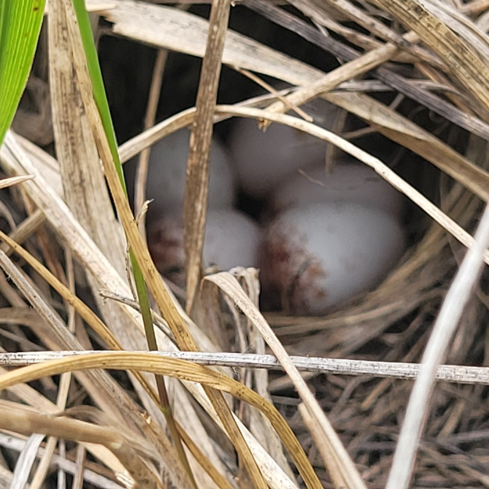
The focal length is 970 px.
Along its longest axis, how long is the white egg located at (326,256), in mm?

18

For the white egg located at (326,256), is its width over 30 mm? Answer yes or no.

No.

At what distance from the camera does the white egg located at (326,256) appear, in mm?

115

